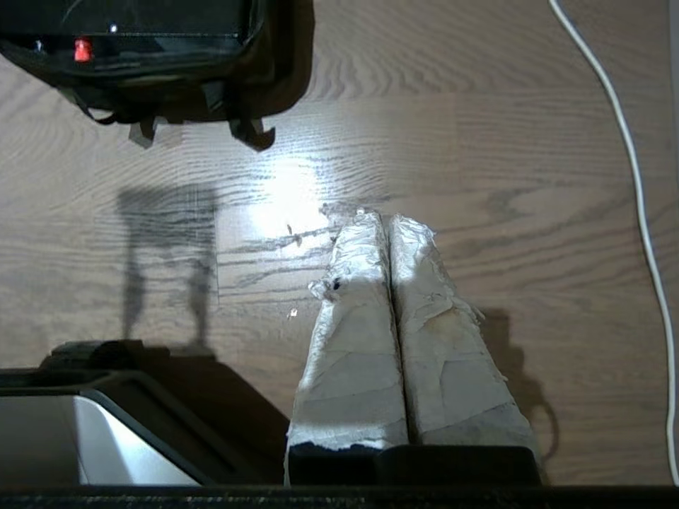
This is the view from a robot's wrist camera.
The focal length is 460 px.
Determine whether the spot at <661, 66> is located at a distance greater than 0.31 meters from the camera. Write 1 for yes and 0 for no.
1
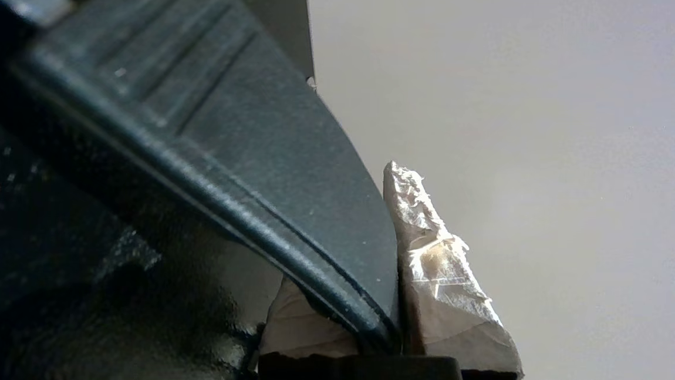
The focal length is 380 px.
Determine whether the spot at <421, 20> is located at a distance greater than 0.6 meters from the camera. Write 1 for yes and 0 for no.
0
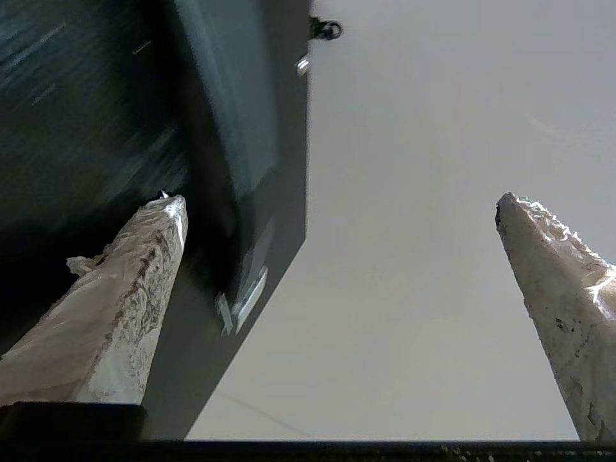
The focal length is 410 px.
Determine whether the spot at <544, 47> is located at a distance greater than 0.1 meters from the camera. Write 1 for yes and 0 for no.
1
